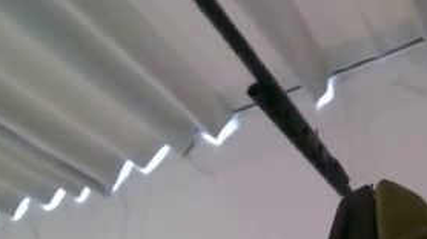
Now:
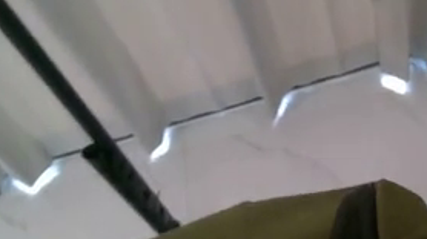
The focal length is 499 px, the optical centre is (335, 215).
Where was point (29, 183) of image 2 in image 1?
[215, 135]
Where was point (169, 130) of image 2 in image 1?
[333, 79]
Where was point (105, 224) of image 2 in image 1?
[277, 171]
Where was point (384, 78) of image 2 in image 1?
out of view
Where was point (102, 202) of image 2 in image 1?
[274, 151]
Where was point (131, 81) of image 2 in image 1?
[297, 34]
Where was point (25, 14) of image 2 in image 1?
out of view
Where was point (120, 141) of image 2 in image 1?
[290, 92]
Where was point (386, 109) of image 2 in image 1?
out of view
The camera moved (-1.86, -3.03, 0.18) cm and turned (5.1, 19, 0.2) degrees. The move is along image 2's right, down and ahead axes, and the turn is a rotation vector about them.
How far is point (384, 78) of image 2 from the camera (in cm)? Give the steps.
Match in image 1: out of view, so can't triangulate
Estimated depth ~ 159.5 cm
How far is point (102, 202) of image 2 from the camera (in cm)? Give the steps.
Match in image 1: (274, 151)
Lens distortion: small
Corrected for the turn = (274, 151) rotated by (-5.1, -19, -0.2) degrees = (93, 192)
Shift in y = 192 - 202 = -10 px
Pixels from centre = 192 - 215 = -23 px
Depth = (focal length * move down - pixels from centre * move ahead) / shift = (499 * (-3.03) - (-23) * 0.18) / (-10) = (-1511.97 - (-4.14)) / (-10) = -1507.83 / (-10) = 150.8 cm
